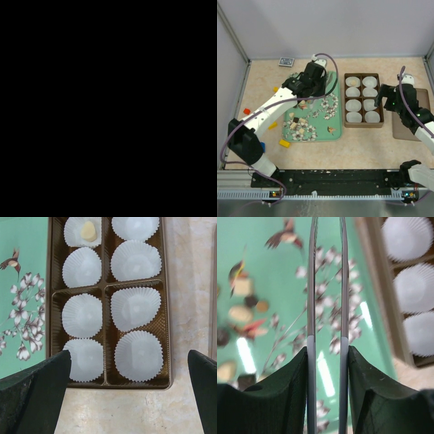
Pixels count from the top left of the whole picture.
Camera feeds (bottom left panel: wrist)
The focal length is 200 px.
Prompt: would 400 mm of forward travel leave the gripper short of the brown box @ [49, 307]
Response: no

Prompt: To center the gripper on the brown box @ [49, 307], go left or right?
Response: left

